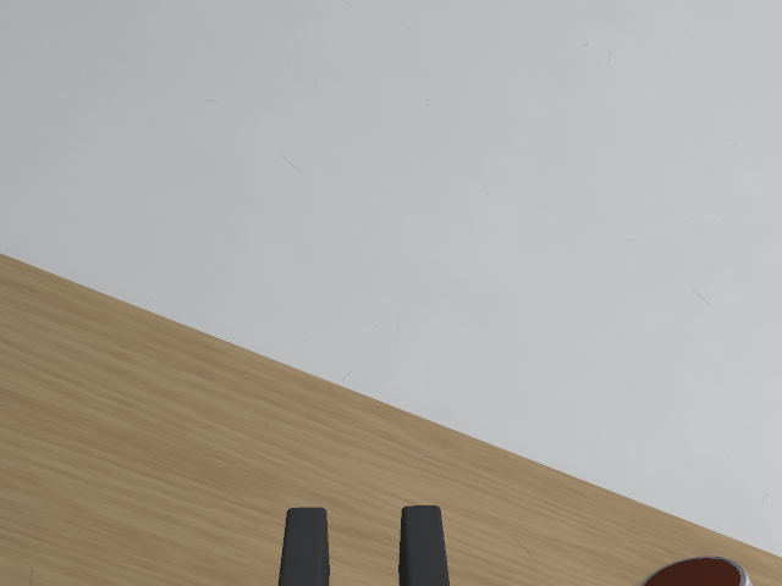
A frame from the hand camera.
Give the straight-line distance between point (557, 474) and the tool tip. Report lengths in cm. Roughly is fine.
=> 10
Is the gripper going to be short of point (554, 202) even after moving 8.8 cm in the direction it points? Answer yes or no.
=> Yes.
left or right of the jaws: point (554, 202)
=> right
